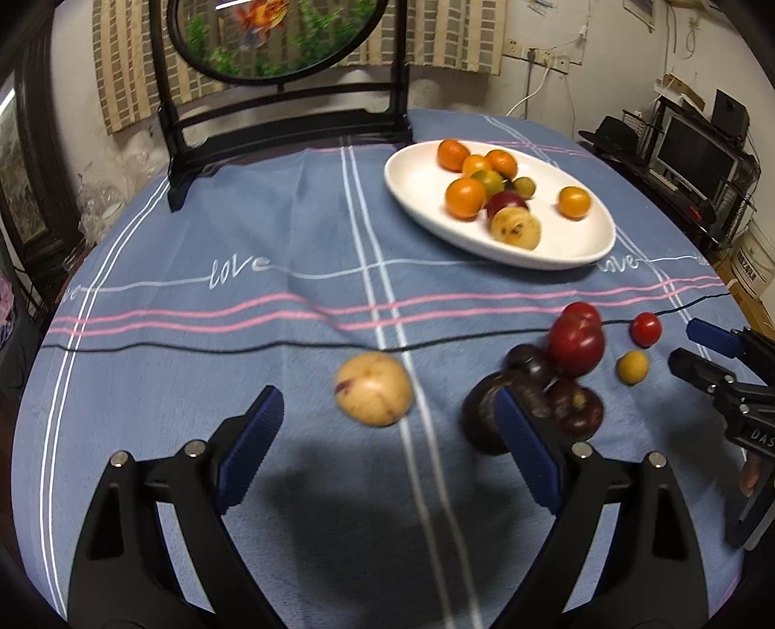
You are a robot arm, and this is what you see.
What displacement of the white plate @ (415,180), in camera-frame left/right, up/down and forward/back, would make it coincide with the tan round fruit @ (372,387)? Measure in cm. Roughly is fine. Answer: Left by 4 cm, down by 18 cm, back by 17 cm.
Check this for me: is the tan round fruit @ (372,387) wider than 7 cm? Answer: No.
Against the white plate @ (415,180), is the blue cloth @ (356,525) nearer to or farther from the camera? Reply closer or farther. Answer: Closer.
